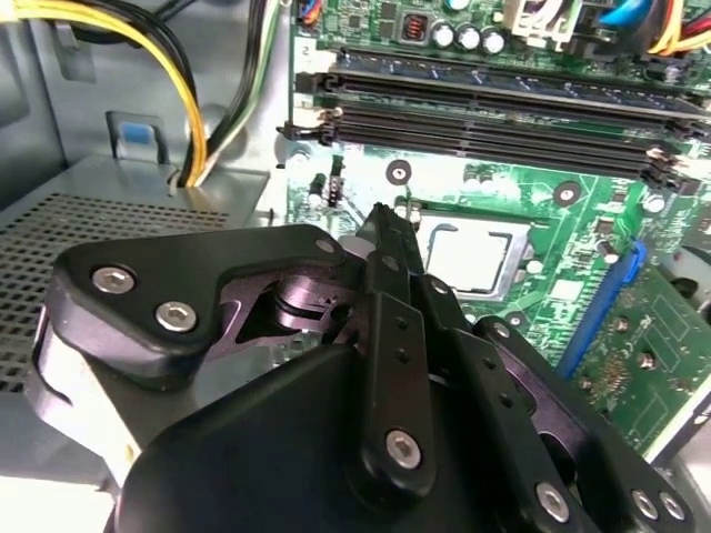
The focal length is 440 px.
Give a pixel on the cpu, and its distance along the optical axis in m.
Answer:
(472, 253), 0.209 m

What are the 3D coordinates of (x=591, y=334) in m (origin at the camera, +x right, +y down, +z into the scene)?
(0.121, 0.037, 0.223)

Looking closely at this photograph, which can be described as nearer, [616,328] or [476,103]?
[476,103]

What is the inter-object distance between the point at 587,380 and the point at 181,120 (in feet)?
0.767

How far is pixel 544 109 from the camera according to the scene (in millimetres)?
170

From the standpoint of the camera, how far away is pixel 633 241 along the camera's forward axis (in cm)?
19.1

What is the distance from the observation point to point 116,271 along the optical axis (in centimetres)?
7.4

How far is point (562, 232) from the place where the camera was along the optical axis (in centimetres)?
20.5

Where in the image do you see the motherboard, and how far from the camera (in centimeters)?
(556, 189), 19.3 centimeters

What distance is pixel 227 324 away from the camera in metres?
0.097

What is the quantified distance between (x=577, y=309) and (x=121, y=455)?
22.4cm

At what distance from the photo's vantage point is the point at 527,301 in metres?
0.229

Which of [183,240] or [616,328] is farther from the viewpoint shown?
[616,328]

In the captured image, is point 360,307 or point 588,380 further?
point 588,380

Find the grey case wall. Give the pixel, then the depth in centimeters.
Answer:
(100, 212), 16.5 centimeters

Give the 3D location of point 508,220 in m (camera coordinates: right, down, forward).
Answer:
(0.070, -0.019, 0.201)

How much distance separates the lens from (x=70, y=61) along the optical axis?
184 mm

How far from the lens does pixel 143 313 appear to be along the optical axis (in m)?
0.069

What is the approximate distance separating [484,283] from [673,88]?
0.359 ft
